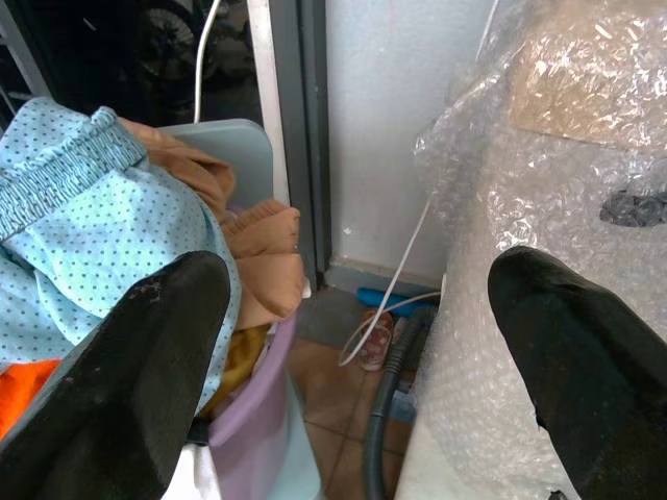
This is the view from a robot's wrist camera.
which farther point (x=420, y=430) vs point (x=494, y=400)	Point (x=420, y=430).
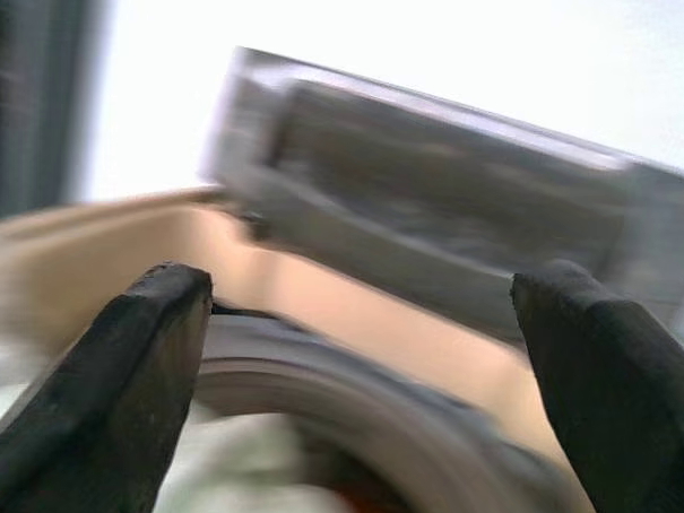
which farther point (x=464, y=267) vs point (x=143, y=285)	Point (x=464, y=267).
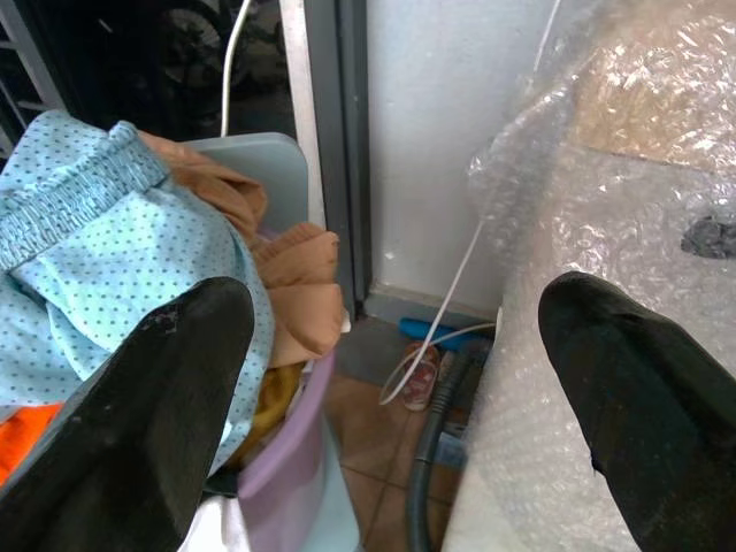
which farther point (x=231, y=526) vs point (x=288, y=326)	Point (x=288, y=326).
